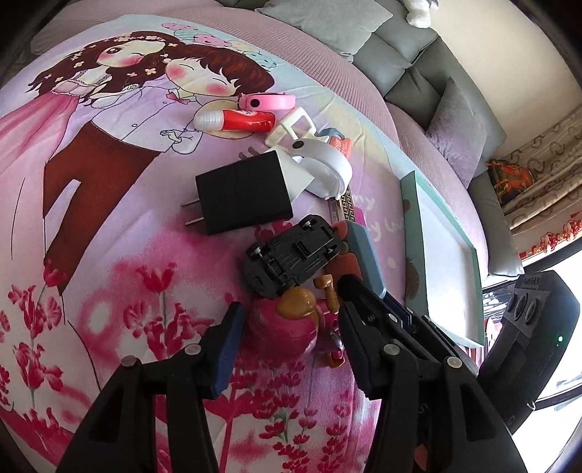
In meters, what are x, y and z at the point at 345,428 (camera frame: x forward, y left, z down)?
(0.124, -0.041, 0.133)

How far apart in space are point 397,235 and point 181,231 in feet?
0.785

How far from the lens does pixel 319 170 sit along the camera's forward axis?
17.1cm

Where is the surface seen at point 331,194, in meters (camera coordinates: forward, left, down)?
(0.193, -0.037, -0.051)

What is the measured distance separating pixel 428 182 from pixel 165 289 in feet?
1.778

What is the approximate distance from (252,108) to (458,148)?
3.304 feet

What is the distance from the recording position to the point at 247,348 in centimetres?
12.0

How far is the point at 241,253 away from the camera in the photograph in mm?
142

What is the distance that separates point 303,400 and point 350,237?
4.62 inches

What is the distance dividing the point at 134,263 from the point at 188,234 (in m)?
0.038

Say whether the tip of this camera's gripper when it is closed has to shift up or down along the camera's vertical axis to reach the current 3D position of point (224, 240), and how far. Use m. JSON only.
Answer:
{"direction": "up", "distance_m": 0.041}

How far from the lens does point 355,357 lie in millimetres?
86

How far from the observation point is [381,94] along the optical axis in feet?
2.478

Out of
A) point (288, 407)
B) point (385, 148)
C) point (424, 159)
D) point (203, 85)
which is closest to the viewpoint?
point (288, 407)

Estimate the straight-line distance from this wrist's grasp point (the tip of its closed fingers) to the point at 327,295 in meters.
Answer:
0.027

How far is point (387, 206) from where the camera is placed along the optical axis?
26.6cm

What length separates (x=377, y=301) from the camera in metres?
0.128

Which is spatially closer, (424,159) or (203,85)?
(203,85)

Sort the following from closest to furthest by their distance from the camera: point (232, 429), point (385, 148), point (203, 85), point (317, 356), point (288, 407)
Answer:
1. point (232, 429)
2. point (288, 407)
3. point (317, 356)
4. point (203, 85)
5. point (385, 148)

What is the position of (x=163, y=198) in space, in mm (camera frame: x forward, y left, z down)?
(124, 81, -34)

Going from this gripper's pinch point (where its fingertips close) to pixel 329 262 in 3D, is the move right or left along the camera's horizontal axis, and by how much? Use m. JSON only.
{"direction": "right", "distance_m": 0.027}

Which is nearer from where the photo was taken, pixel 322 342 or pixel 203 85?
pixel 322 342

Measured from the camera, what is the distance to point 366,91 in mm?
474

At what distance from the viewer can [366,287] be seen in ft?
0.447

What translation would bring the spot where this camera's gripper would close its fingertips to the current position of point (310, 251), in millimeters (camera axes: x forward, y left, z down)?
(12, -14, -34)

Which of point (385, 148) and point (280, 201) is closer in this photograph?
point (280, 201)
